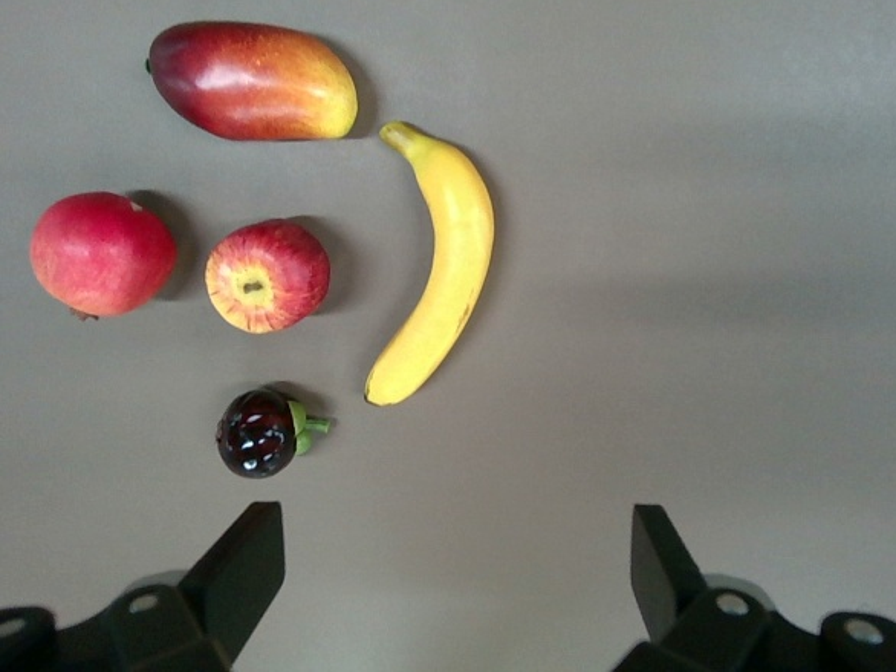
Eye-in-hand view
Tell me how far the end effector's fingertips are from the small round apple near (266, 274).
~0.244 m
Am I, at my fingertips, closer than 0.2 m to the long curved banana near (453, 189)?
No
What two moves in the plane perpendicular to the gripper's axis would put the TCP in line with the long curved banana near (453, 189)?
Left: 0.015 m, up: 0.118 m
